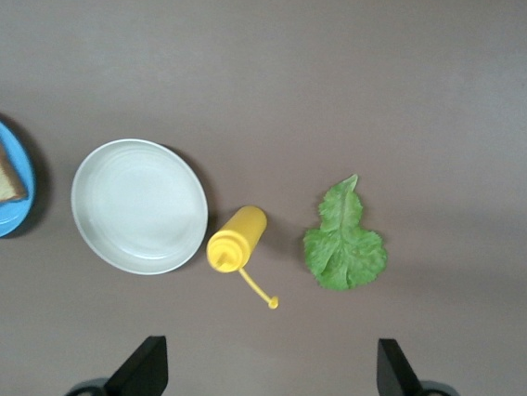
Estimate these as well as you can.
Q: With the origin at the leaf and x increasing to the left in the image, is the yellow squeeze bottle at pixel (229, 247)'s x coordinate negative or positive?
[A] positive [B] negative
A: A
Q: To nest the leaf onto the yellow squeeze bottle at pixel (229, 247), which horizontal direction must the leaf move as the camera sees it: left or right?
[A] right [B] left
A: B
